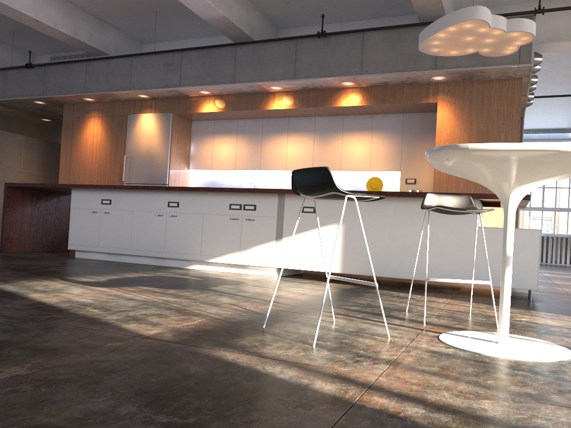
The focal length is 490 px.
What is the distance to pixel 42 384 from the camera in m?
1.50

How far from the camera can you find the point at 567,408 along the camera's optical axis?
5.11 ft

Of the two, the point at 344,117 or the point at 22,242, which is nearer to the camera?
the point at 22,242

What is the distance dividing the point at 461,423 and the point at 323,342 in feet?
3.26

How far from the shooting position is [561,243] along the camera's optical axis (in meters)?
14.3

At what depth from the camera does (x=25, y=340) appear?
2.02 meters

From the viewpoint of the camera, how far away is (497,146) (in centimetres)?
215

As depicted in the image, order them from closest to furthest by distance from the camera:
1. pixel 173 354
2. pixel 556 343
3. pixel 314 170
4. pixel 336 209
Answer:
pixel 173 354, pixel 314 170, pixel 556 343, pixel 336 209

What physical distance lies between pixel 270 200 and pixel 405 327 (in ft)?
9.66

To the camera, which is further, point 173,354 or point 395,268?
point 395,268

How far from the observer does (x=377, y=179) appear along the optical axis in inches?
295

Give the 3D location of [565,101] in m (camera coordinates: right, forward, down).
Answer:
(6.12, 11.66, -2.92)

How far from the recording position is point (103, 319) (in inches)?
100

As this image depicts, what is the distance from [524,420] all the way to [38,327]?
2040mm

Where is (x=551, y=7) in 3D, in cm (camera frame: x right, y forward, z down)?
(342, 692, -305)

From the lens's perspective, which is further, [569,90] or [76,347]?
[569,90]

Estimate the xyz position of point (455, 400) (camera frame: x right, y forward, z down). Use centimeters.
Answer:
(47, 157, 56)

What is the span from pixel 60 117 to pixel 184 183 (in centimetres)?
403

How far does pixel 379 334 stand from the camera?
2.58 meters

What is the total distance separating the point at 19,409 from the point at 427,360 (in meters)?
1.48

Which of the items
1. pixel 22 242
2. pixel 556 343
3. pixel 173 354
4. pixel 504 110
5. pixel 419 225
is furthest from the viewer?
pixel 22 242

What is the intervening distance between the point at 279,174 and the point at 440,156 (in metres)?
6.42

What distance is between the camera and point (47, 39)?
31.4ft
